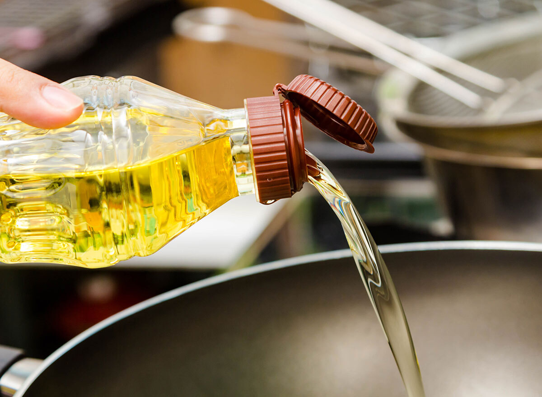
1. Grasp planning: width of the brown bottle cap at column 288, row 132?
32 millimeters
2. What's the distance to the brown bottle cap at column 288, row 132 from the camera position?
301 millimeters
